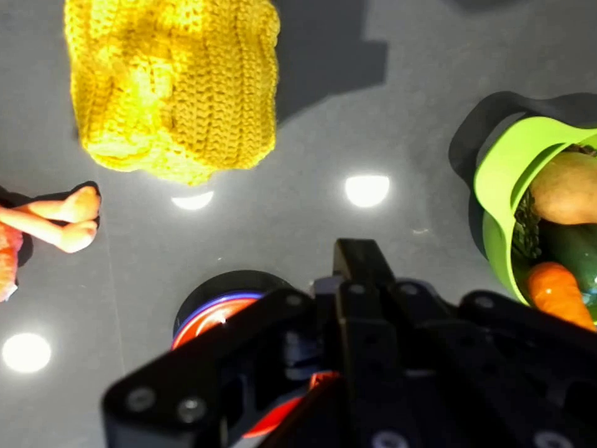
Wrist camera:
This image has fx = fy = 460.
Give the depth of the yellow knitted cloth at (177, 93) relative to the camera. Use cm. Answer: 33.8 cm.
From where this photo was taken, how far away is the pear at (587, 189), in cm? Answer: 39.3 cm.
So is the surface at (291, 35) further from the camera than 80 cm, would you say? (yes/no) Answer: No.
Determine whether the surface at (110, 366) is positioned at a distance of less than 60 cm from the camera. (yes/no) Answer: Yes.
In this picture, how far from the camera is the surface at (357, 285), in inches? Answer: 5.1 in.
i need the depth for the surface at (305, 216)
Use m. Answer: 0.438 m.
